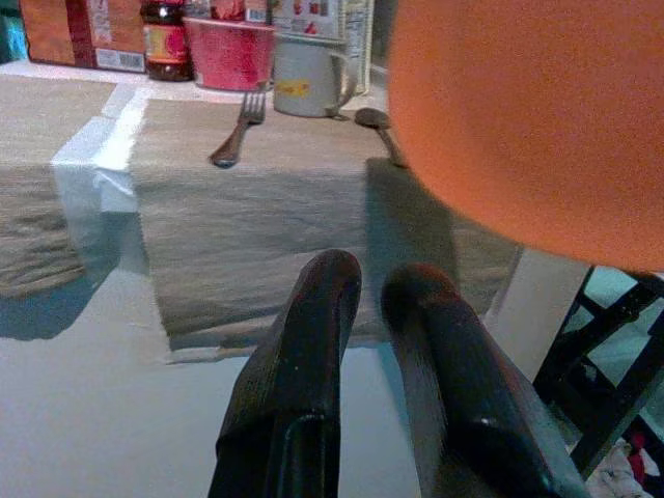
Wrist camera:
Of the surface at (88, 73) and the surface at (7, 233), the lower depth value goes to the surface at (7, 233).
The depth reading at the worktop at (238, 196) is 30.6 centimeters.
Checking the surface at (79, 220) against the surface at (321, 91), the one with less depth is the surface at (79, 220).
